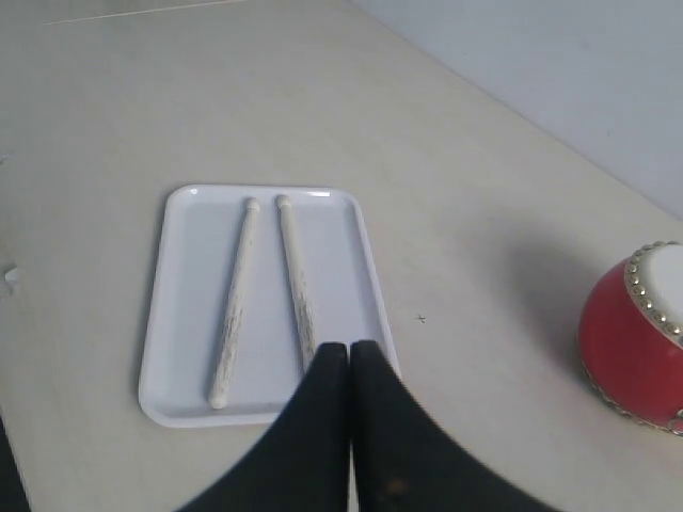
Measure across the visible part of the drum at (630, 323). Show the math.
Real size: about 12.4 cm
Edge pixels: (630, 256), (630, 416)
Apparent size = 416 - 256 = 160 px
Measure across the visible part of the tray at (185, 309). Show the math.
Real size: about 19.6 cm
Edge pixels: (151, 306), (383, 306)
Apparent size = 383 - 151 = 232 px
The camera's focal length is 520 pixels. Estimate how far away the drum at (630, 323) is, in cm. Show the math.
Distance from the camera = focal length * real size / apparent size = 520 * 12.4 / 160 = 40.3 cm
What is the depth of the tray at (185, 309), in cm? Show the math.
Distance from the camera = focal length * real size / apparent size = 520 * 19.6 / 232 = 43.9 cm
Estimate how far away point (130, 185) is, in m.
0.539
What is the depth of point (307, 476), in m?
0.068
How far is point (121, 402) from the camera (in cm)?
37.6
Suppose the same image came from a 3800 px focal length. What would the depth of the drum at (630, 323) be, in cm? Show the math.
Distance from the camera = focal length * real size / apparent size = 3800 * 12.4 / 160 = 294.5 cm
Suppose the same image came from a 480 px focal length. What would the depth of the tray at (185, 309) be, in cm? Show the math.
Distance from the camera = focal length * real size / apparent size = 480 * 19.6 / 232 = 40.6 cm
